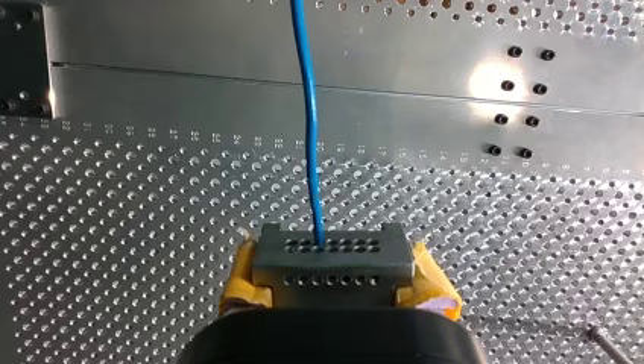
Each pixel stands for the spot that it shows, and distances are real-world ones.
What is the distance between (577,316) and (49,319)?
572 mm

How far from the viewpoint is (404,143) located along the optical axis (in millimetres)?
439

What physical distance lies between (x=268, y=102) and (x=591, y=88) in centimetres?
29.9

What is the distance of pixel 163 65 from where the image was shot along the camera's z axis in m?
0.41

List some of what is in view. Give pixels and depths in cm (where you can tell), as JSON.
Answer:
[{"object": "perforated table", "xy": [113, 228], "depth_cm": 46.3}, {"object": "blue cable", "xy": [307, 114]}]

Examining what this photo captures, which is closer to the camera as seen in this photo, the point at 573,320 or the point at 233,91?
the point at 233,91

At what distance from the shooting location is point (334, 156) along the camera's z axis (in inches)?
17.42

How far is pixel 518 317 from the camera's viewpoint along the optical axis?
1.638 feet

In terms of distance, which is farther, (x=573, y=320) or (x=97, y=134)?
(x=573, y=320)

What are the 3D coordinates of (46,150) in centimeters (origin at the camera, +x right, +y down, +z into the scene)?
(-26.5, -4.2, 43.8)

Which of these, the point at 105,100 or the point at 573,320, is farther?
the point at 573,320

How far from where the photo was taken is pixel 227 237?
0.47 m

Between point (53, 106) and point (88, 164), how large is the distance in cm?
6.0

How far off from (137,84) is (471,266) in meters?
0.38

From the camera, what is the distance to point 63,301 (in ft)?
1.60

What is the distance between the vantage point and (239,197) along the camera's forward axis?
0.45 m

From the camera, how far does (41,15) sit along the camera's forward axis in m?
0.40

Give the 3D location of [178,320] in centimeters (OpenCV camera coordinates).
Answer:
(-15.8, 13.7, 49.7)
